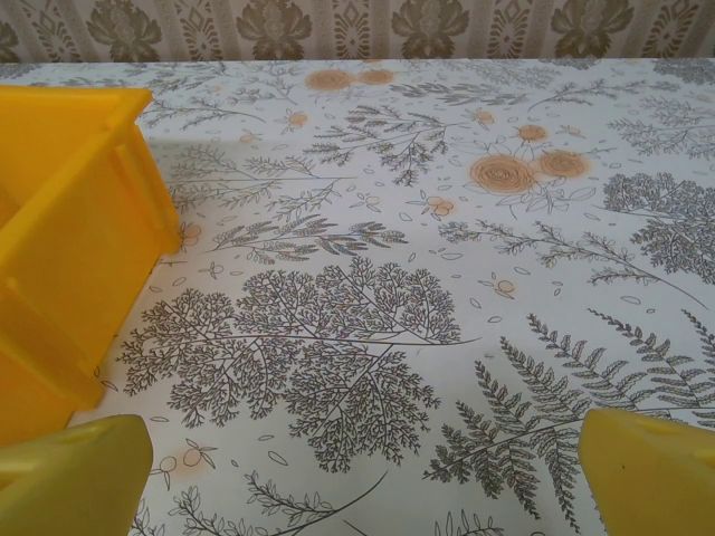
| the yellow-orange bin at (68, 223)/the spot at (385, 120) farther from lens | The spot at (385, 120) |
| viewer distance to the spot at (130, 434) | 87 mm |
| range to the spot at (515, 201) | 258 mm |
| the spot at (622, 192) depth estimate | 261 mm |
